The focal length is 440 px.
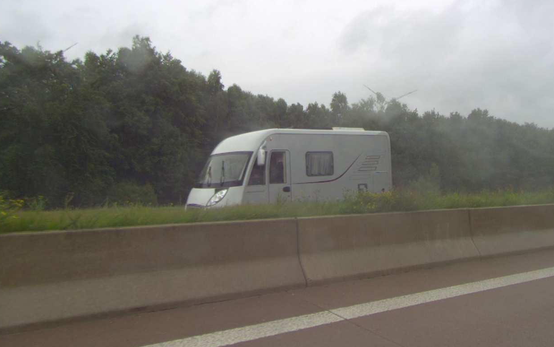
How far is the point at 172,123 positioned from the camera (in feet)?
170

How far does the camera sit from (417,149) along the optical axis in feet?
44.8

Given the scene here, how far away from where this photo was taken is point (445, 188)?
7.91m

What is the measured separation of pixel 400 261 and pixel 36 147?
38.1m

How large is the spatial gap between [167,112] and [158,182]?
7.89 m

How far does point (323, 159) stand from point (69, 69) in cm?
3865

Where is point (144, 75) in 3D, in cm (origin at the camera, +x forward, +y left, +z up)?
(4988, 1522, 1076)

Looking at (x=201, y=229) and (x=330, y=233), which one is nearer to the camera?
(x=201, y=229)

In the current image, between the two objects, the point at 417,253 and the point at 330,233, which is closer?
the point at 330,233

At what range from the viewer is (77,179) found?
131ft

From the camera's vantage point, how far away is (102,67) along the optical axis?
167 ft

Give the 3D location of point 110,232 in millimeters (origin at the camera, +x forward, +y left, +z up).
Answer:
(4480, 1702, -579)

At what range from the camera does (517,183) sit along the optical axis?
11.6 metres

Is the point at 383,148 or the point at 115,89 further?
the point at 115,89

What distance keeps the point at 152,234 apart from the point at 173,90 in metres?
48.8

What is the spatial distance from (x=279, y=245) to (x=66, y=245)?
240cm

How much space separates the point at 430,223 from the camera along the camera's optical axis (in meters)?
6.97

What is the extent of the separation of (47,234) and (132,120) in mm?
45873

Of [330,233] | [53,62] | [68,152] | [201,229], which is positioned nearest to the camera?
[201,229]

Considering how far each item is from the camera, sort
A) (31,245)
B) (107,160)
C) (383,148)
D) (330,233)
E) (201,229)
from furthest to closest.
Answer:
1. (107,160)
2. (383,148)
3. (330,233)
4. (201,229)
5. (31,245)

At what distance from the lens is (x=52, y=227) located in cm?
434

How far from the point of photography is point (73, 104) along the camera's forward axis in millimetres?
40008

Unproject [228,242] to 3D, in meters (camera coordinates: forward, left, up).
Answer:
(5.11, 0.56, -0.77)
